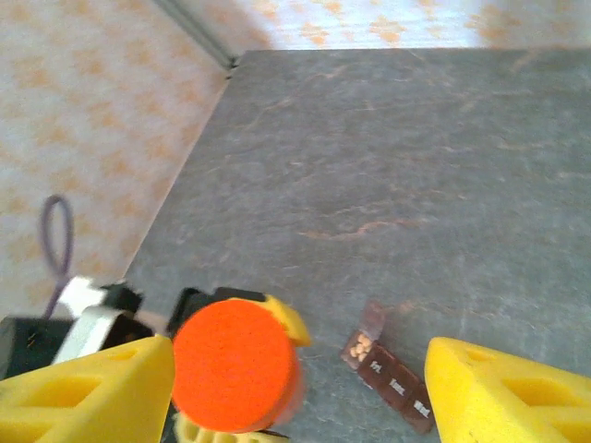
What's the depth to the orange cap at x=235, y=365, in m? 0.144
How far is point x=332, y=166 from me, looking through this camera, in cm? 53.2
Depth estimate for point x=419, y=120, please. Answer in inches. 18.9
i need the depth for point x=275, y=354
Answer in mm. 145
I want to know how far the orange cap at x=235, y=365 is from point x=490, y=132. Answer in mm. 406
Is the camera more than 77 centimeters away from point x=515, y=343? No
